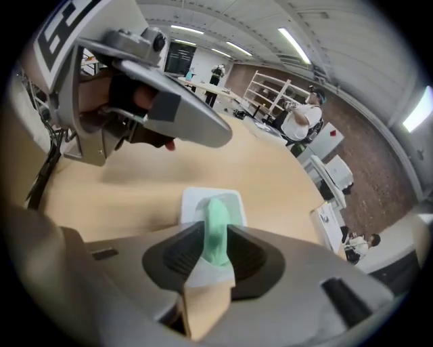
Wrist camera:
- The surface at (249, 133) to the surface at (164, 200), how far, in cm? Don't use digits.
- Forty-nine centimetres.
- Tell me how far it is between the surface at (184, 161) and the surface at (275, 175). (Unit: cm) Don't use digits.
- Thirty-one centimetres.
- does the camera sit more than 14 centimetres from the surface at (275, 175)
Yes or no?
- Yes.
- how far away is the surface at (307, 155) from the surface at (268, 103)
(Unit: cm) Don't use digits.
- Two hundred sixty-one centimetres.
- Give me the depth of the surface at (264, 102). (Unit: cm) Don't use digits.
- Three hundred fifty-three centimetres.
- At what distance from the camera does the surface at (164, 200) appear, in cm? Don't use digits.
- Sixteen centimetres.
